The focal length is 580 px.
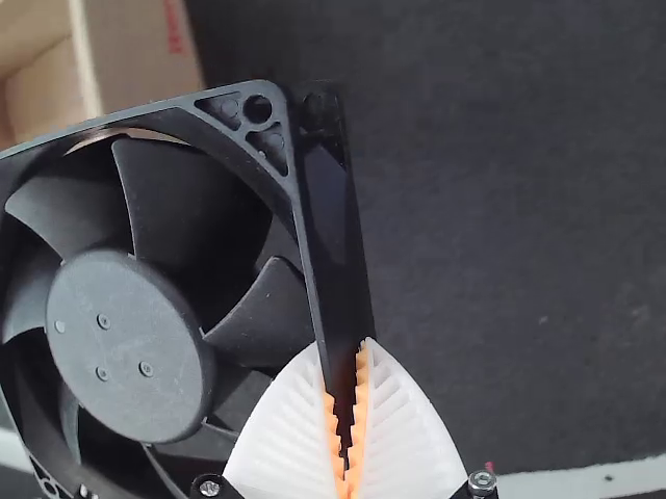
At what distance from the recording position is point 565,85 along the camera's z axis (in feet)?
0.73

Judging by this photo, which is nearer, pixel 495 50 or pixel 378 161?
pixel 495 50

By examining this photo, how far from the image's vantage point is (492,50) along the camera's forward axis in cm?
23.1

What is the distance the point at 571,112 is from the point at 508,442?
0.16 metres

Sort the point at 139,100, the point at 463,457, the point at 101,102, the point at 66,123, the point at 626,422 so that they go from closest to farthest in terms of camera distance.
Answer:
the point at 101,102, the point at 139,100, the point at 626,422, the point at 463,457, the point at 66,123

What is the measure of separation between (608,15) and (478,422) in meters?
0.21

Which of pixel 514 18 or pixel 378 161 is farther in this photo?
pixel 378 161

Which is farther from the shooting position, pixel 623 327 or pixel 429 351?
pixel 429 351

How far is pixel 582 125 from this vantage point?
225mm

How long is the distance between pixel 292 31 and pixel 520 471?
0.25 m

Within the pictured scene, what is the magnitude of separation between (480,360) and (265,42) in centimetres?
18.7

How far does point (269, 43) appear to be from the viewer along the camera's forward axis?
0.861 feet

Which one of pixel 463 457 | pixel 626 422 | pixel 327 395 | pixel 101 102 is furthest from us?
pixel 463 457

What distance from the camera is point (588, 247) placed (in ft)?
0.78

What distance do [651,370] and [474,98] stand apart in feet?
0.51

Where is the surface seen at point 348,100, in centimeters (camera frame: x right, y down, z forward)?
(0.3, -7.5, 25.7)

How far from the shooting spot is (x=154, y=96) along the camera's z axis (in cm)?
23.4

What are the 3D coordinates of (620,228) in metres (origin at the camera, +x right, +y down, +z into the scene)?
(0.126, -0.015, 0.229)

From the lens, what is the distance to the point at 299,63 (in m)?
0.26

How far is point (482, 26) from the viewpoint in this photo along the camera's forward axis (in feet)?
0.75

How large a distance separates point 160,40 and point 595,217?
0.22 meters

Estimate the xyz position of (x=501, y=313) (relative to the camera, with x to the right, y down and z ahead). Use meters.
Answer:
(0.074, 0.024, 0.256)

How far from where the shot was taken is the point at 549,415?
25.8 cm
